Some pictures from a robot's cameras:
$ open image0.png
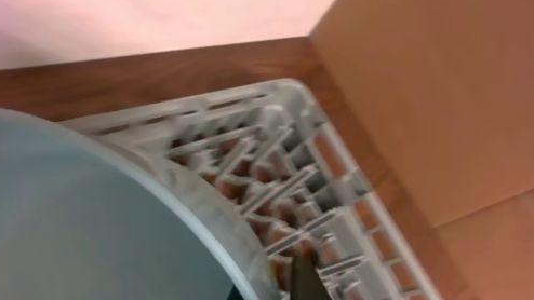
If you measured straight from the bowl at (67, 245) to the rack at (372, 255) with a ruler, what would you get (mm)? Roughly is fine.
343 mm
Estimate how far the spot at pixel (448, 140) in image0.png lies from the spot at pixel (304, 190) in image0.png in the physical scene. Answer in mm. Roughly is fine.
234 mm
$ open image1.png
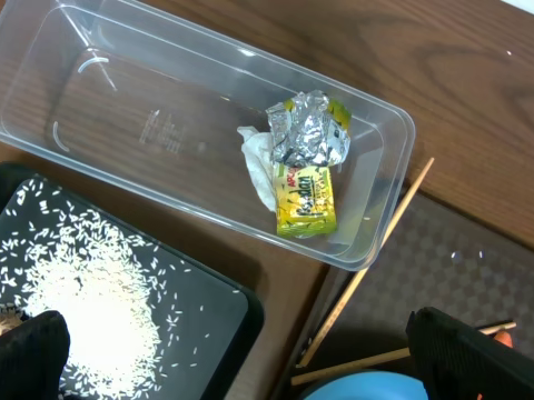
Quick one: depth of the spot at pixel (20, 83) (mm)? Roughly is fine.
276 mm
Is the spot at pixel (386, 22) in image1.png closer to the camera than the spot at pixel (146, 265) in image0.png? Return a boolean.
false
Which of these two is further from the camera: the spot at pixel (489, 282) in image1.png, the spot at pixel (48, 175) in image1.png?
the spot at pixel (489, 282) in image1.png
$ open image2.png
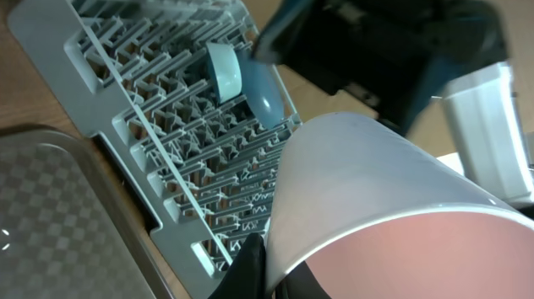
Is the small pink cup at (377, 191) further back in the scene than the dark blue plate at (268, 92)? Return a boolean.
false
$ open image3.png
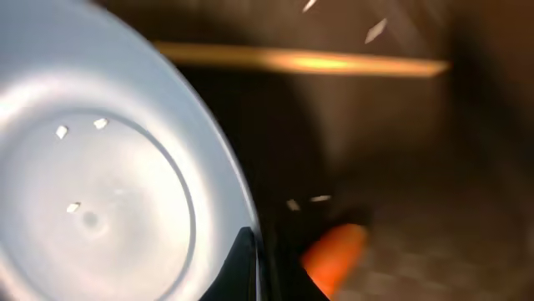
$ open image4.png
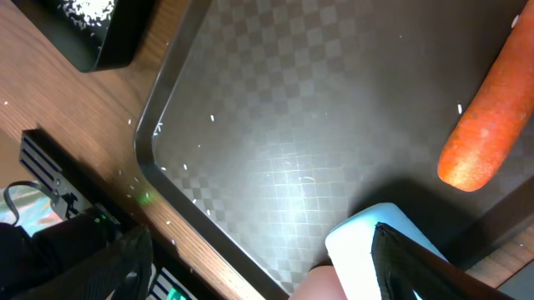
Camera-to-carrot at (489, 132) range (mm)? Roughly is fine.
152 mm
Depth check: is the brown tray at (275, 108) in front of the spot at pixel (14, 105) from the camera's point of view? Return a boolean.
true
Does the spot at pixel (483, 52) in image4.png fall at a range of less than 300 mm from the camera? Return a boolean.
true
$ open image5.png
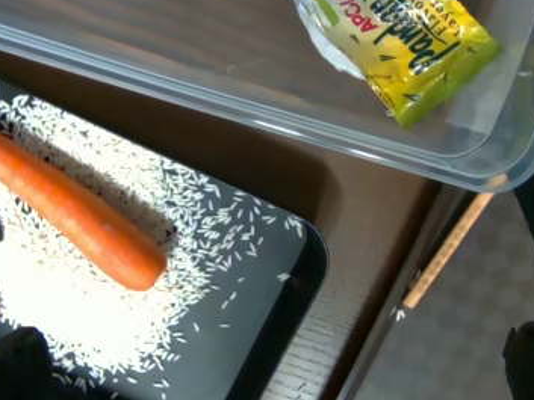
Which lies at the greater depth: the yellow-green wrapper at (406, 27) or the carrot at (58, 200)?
the carrot
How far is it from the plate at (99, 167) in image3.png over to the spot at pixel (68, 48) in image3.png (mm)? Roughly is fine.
59 mm
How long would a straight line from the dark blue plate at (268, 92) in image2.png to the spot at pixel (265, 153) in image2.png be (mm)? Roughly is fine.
134 mm
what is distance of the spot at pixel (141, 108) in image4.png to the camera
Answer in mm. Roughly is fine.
308 mm
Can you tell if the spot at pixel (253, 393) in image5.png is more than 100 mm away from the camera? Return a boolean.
true
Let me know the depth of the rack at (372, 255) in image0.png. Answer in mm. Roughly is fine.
399 mm
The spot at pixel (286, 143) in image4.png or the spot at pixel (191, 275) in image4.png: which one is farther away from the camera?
the spot at pixel (191, 275) in image4.png
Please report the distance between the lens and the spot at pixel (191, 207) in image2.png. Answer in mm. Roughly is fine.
350 mm
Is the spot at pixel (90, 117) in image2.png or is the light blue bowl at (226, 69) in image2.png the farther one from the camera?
the light blue bowl at (226, 69) in image2.png
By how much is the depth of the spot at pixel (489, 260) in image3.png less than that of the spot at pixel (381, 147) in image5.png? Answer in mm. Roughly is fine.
59 mm
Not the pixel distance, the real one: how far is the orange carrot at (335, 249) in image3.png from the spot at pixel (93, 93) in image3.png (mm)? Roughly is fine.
136 mm
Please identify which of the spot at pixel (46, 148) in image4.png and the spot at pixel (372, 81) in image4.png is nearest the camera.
the spot at pixel (372, 81) in image4.png
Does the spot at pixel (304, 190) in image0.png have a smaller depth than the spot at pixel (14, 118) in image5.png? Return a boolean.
false
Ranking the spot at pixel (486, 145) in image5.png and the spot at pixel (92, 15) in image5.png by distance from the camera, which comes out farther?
the spot at pixel (92, 15) in image5.png
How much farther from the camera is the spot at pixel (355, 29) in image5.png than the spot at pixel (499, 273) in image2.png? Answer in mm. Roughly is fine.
145 mm
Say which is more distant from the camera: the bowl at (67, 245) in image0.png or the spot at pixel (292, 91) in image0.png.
the spot at pixel (292, 91) in image0.png
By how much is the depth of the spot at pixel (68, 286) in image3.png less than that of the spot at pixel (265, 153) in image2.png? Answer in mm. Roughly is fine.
477 mm
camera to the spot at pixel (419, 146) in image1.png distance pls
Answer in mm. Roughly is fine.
396 mm
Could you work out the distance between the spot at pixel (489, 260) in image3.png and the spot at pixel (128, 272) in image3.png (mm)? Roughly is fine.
180 mm
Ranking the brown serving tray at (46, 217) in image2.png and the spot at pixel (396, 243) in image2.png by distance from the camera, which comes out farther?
the brown serving tray at (46, 217) in image2.png
